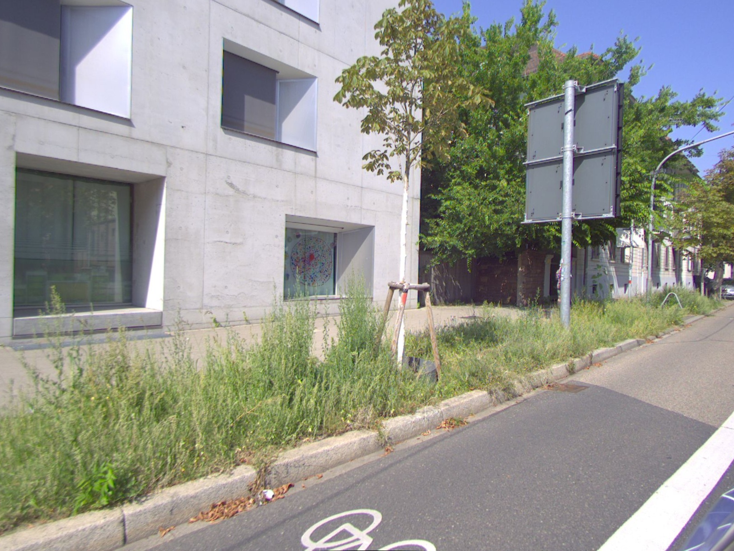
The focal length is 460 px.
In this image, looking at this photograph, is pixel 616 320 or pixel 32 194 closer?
pixel 32 194

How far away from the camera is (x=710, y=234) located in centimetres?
2462

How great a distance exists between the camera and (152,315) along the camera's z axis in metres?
9.18

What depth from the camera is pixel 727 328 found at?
538 inches

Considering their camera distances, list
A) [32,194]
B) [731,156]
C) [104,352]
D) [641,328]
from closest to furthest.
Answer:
[104,352]
[32,194]
[641,328]
[731,156]

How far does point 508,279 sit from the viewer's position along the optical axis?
1837cm

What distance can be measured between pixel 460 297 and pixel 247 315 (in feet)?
33.3

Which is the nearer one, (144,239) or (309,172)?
(144,239)

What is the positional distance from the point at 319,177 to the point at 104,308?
591cm

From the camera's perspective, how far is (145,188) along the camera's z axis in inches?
390

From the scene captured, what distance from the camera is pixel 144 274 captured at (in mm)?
9860

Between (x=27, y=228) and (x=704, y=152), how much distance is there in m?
20.0

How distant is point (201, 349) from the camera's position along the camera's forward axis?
7.74m

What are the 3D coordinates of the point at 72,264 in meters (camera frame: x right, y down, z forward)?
(-6.12, -0.22, 9.52)

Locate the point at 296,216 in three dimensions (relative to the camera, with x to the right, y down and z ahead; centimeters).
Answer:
(-181, -145, 1170)

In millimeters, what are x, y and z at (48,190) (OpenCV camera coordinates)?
(-6418, -1653, 9235)

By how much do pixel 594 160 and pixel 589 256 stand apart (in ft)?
40.0

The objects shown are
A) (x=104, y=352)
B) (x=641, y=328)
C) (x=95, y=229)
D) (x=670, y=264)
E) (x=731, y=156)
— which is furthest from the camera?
(x=670, y=264)

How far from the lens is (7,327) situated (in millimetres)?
7524

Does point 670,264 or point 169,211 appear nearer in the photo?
point 169,211

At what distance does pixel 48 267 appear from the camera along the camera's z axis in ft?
30.2

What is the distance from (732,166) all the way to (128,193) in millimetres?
32503

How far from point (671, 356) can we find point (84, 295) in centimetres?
1198
